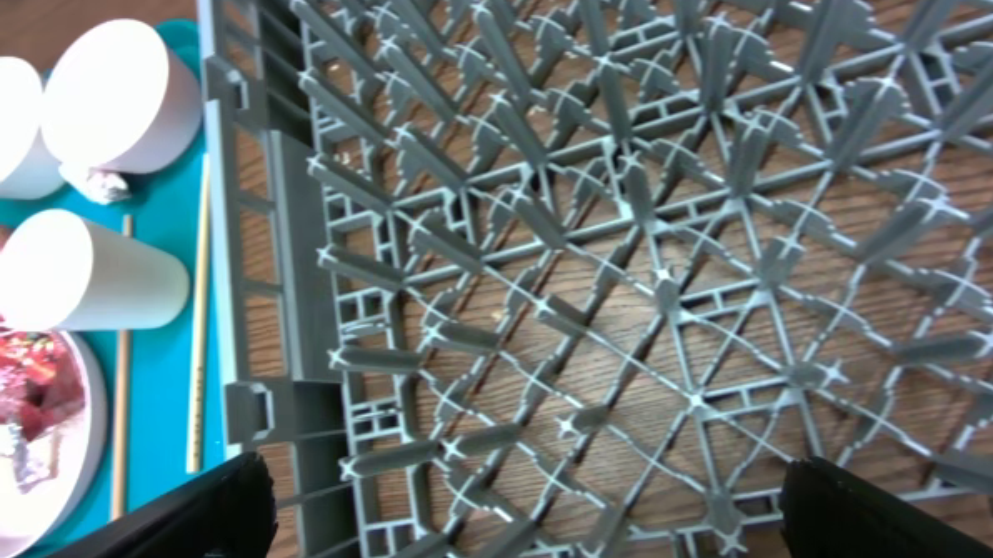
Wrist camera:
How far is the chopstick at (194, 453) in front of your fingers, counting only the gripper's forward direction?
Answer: 8.6in
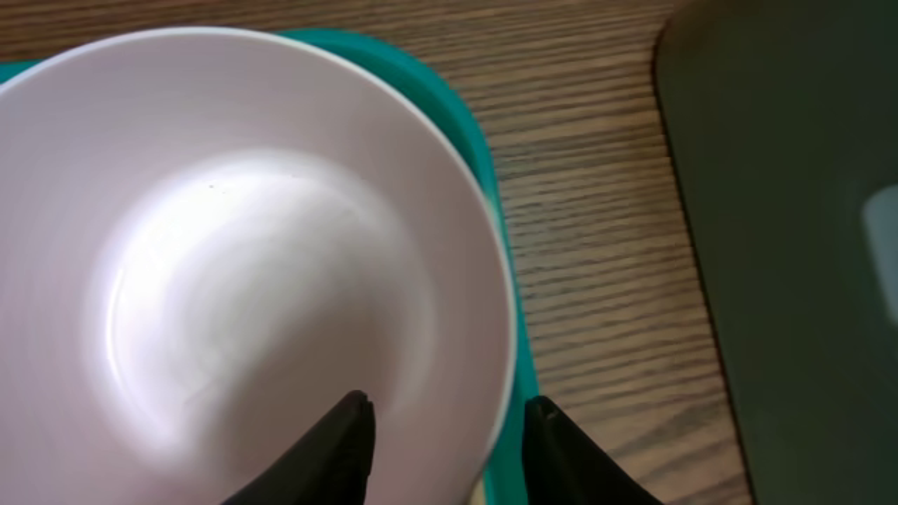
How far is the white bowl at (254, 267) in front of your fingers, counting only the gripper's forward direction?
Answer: 1.7in
